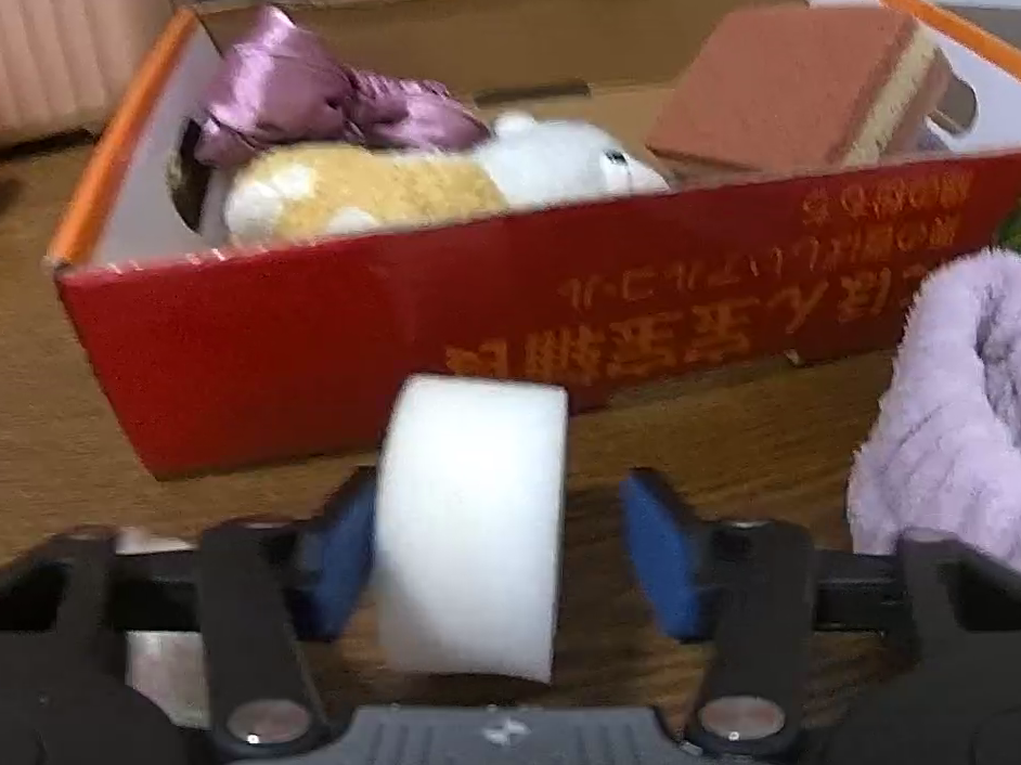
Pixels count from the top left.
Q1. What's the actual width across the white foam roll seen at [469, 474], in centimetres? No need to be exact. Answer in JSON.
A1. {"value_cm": 3}

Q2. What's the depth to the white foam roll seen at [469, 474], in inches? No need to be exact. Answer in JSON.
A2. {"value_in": 5}

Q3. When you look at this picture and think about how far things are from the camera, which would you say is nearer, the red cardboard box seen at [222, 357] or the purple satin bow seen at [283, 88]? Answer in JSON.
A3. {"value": "red cardboard box"}

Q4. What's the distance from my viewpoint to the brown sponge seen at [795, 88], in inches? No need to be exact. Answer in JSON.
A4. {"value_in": 10}

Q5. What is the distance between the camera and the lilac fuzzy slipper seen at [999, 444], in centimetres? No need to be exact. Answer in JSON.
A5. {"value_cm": 13}

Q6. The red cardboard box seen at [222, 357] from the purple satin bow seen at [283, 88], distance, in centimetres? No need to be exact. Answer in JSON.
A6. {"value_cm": 13}

